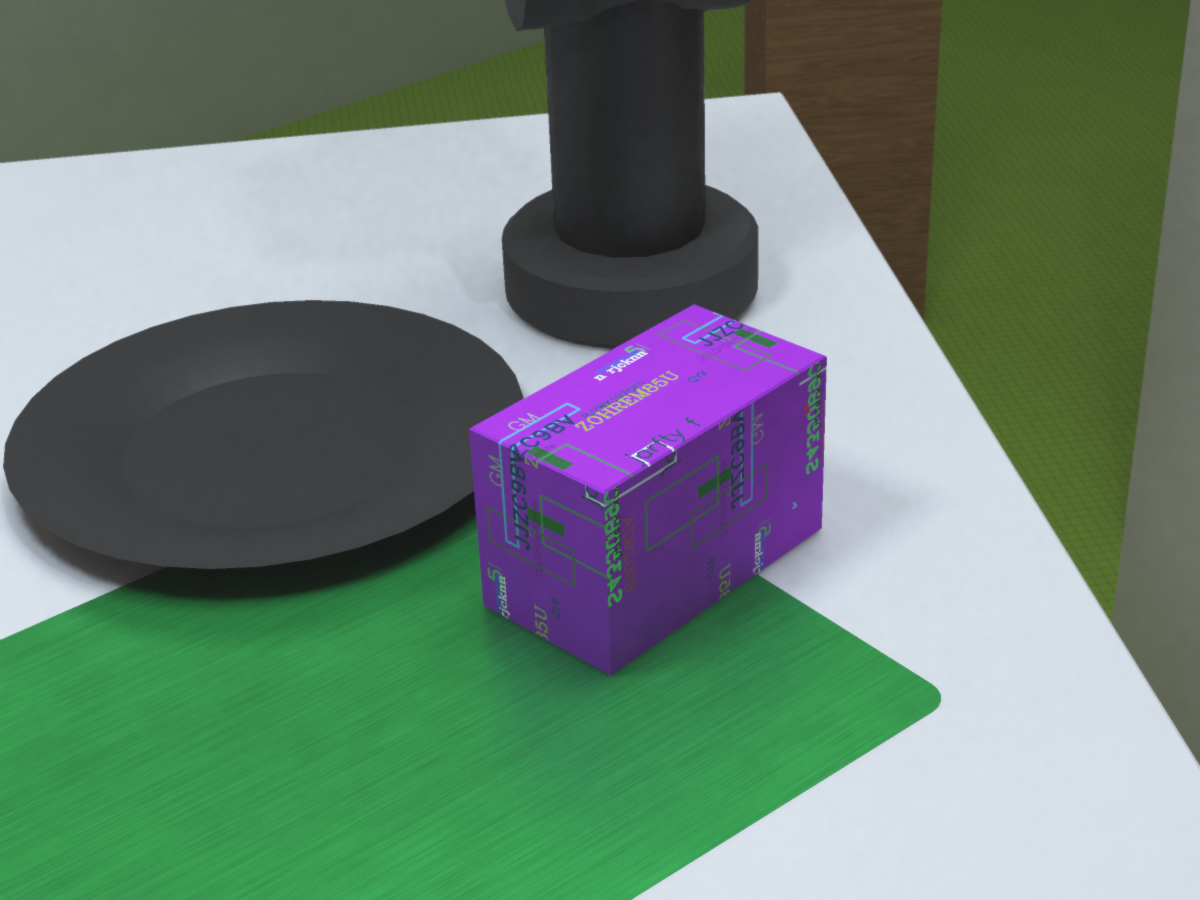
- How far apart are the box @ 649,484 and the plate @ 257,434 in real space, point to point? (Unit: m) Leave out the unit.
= 0.228
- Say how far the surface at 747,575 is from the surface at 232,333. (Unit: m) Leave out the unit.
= 0.285
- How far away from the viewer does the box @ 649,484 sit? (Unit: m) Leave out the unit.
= 0.666
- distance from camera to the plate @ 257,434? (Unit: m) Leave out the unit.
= 0.829
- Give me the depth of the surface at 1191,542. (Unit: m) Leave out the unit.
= 1.249
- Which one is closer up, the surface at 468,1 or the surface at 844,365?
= surface at 844,365
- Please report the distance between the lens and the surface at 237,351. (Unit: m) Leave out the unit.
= 0.879
